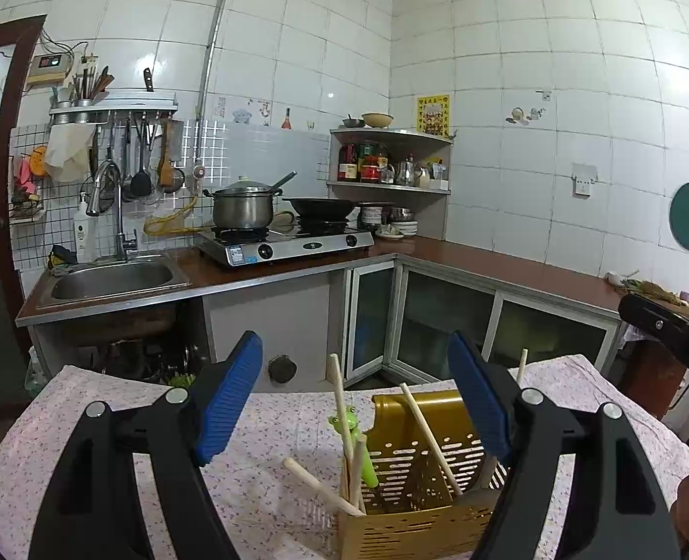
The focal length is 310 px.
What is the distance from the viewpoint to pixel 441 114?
1.67 metres

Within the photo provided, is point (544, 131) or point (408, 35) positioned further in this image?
point (408, 35)

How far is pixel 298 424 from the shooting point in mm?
378

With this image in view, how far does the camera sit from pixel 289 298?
1140 mm

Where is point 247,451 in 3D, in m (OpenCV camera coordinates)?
(-0.120, 0.212, 0.321)

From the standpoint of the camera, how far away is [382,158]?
168.6cm

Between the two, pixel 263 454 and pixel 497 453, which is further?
pixel 263 454

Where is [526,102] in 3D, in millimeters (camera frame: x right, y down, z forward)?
(1007, -966, 1260)

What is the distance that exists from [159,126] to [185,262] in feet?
1.98

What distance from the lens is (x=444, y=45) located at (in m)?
1.50

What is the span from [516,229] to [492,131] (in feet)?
1.93

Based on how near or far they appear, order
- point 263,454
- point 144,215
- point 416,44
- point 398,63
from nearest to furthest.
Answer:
point 263,454, point 144,215, point 416,44, point 398,63

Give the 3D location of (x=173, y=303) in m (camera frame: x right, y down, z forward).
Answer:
(-0.561, 0.085, 0.890)

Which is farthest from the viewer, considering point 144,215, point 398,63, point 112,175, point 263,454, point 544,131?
point 398,63

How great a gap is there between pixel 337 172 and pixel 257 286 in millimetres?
1047

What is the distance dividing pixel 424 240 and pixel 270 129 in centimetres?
108.9

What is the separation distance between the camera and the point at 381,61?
177.0 cm

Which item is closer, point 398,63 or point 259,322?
point 259,322

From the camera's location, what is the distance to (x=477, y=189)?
1.62m

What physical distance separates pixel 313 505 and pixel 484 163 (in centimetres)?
179.0

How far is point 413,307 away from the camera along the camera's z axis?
1471mm

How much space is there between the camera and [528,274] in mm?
1170

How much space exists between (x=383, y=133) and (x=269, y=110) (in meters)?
0.65
